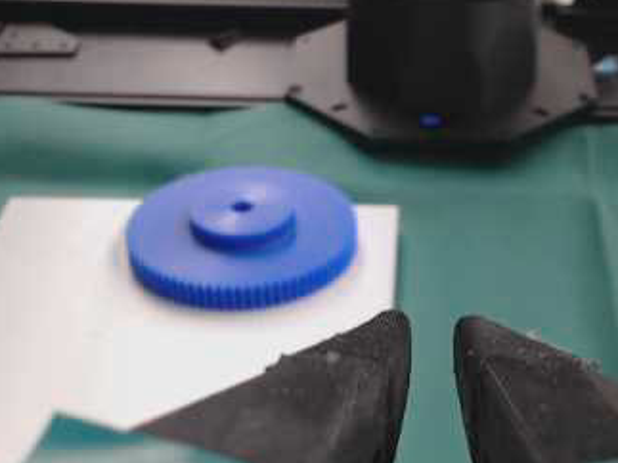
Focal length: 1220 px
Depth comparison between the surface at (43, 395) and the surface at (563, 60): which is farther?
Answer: the surface at (563, 60)
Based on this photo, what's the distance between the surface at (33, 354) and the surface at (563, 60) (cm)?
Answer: 42.4 cm
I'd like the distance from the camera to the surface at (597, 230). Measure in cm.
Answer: 66.0 cm
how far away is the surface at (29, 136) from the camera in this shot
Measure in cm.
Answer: 75.4 cm
